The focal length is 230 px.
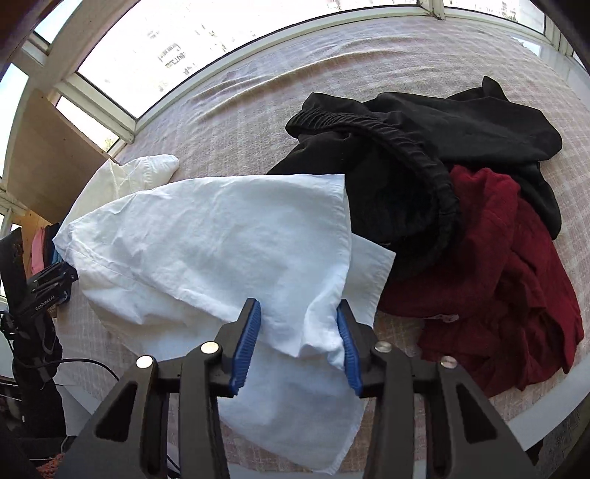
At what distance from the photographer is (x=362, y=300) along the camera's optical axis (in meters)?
0.11

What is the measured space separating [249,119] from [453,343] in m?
0.34

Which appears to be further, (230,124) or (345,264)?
(230,124)

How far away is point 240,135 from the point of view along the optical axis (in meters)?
0.28

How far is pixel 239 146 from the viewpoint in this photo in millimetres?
267

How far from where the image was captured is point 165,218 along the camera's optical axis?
0.461 feet

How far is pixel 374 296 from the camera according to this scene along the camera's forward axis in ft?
0.37

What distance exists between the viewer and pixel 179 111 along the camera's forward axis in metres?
0.40

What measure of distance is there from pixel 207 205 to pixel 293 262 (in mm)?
67

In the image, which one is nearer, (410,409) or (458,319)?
(410,409)

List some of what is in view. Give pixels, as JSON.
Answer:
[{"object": "dark red garment", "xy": [498, 276]}]

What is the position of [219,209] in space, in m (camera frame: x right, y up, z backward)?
(-0.045, 0.021, -0.129)

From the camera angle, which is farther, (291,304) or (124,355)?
(124,355)

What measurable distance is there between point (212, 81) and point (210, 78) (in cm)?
3.0

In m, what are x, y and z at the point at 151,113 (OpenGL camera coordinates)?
(-0.389, 0.356, -0.445)

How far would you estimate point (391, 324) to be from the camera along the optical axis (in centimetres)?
14.9

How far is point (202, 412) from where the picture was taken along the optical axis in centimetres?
4.3

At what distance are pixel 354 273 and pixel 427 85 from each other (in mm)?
262
